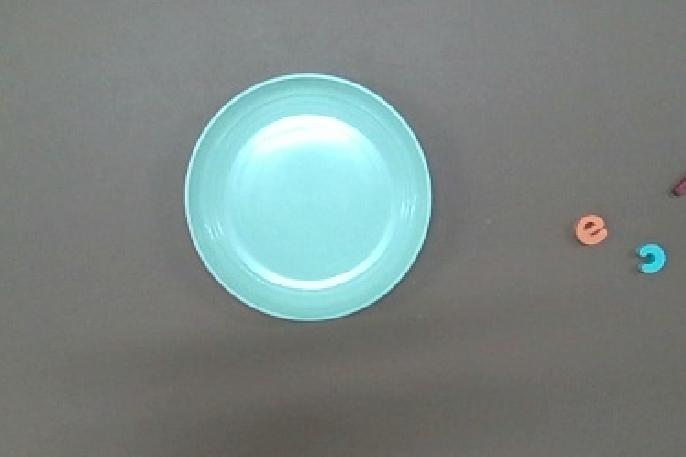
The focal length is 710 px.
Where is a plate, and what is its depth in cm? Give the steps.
Pixel: (310, 175)
Opposite edges: (308, 74), (308, 320)
Span in the image = 320 − 74 = 246 px
Physical span ≈ 19.8 cm
Depth = focal length × physical span ÷ span in the image = 710 × 19.8 ÷ 246 = 57.1 cm
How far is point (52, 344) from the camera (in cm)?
60.4
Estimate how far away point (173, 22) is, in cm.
57.5
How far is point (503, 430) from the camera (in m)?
0.626
